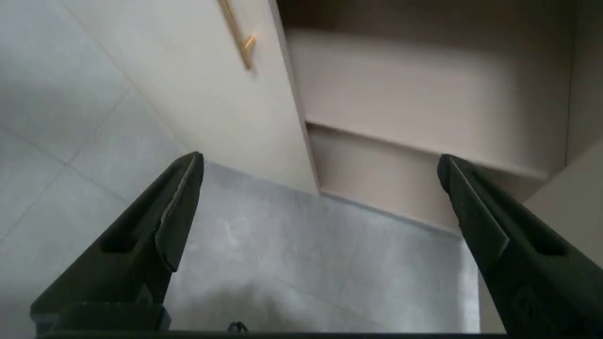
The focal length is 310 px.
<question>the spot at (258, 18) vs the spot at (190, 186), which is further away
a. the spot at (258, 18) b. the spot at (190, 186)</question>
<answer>a</answer>
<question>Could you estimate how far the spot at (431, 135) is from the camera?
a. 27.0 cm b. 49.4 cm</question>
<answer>b</answer>
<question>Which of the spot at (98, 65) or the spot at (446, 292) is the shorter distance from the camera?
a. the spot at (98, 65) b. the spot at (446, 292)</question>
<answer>a</answer>
